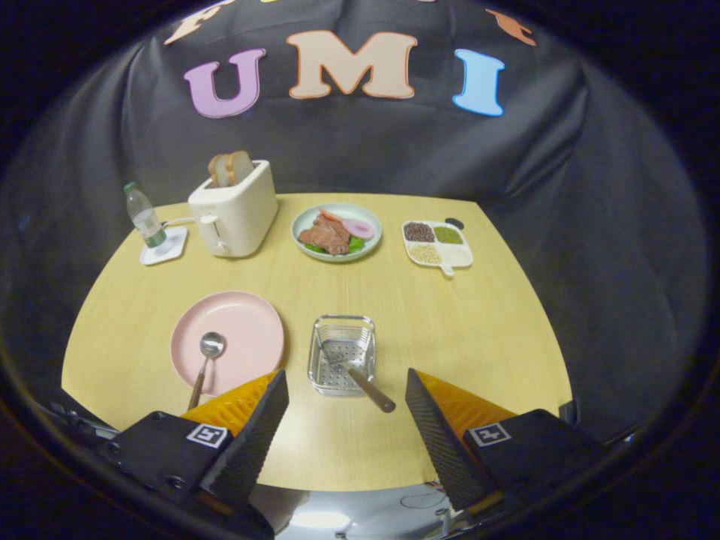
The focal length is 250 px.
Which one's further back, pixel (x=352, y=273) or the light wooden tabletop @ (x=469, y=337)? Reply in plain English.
It's pixel (x=352, y=273).
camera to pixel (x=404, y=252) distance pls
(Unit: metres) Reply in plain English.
0.542 metres, roughly.
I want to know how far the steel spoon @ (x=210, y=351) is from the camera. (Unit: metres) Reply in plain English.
I'd estimate 0.325 metres.
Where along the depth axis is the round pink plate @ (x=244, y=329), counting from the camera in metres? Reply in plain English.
It's roughly 0.371 metres from the lens.
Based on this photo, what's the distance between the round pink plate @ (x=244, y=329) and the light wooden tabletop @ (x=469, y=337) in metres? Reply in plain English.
The distance is about 0.389 metres.
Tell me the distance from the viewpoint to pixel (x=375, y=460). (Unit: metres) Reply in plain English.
0.233 metres.
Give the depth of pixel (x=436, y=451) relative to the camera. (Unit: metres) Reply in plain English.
I'd estimate 0.072 metres.
